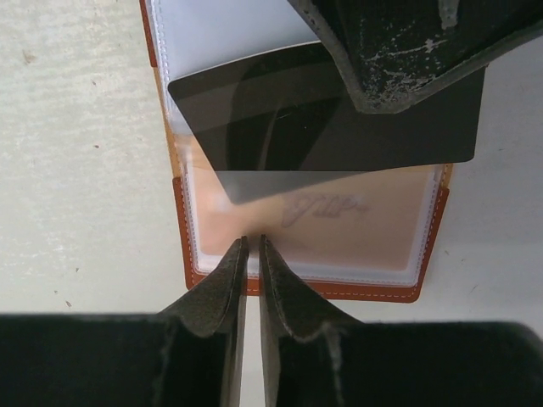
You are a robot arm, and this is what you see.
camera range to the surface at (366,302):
174mm
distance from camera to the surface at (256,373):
205mm
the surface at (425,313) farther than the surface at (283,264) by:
65mm
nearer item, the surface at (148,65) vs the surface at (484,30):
The surface at (484,30)
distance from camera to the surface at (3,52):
120mm
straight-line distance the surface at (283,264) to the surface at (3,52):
119mm
